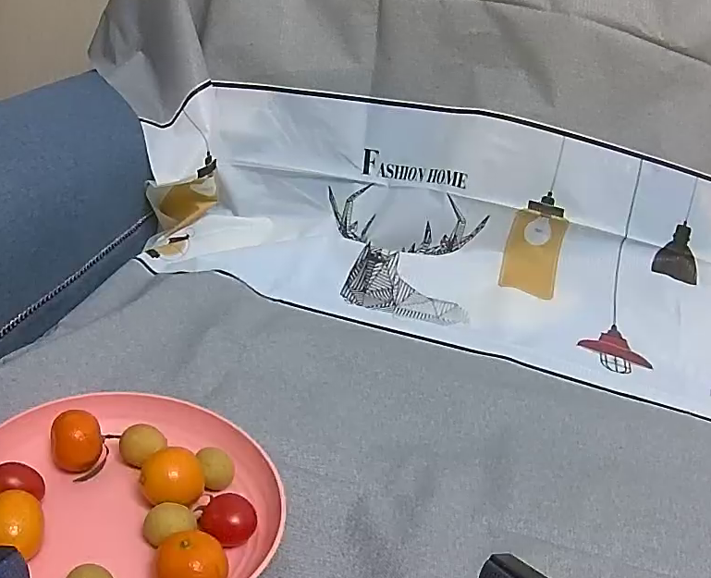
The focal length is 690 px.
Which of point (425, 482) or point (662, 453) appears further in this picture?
point (662, 453)

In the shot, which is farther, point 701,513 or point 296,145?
point 296,145

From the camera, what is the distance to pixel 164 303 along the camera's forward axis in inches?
23.17

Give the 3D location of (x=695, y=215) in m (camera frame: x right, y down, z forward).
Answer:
(0.380, -0.092, 0.705)

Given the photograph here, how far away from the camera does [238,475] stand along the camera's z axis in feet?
1.34

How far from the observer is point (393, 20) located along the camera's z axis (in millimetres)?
703

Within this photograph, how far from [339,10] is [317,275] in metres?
0.29

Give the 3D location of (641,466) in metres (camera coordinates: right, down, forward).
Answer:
(0.226, 0.129, 0.495)

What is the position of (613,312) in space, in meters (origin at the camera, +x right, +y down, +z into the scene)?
(0.271, 0.017, 0.691)

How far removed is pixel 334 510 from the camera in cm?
41.4

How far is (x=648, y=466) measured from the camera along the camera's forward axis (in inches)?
19.54

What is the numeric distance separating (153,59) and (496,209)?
0.41m

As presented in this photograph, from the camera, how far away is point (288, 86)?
0.73 metres

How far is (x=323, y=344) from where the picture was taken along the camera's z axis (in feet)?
1.92

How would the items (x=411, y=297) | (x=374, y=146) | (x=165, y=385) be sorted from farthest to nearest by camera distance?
(x=374, y=146), (x=411, y=297), (x=165, y=385)

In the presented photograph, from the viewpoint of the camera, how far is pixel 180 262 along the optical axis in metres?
0.68

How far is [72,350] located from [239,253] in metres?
0.23

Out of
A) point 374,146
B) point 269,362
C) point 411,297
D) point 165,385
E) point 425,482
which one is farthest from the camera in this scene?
point 374,146

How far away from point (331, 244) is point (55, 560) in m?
0.47

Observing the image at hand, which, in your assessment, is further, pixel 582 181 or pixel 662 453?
pixel 582 181

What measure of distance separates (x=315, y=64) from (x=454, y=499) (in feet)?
1.59

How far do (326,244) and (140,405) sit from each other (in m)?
0.33

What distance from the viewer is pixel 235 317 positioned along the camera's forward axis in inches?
23.33
